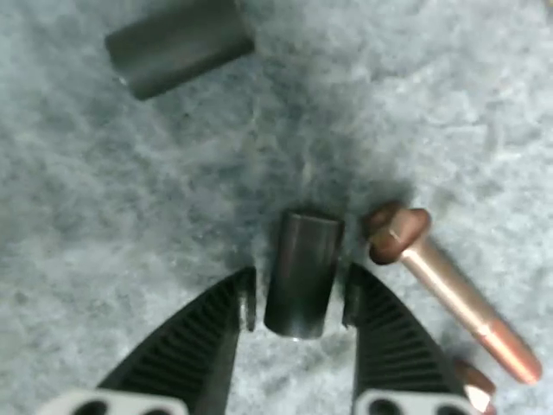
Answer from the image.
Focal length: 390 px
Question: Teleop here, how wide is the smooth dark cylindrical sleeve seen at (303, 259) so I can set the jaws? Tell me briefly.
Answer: Looks like 20 mm.

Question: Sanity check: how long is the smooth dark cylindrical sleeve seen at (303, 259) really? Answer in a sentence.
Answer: I'd put the smooth dark cylindrical sleeve seen at (303, 259) at 42 mm.

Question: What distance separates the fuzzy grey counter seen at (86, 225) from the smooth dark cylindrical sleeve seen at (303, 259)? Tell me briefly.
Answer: Roughly 73 mm.

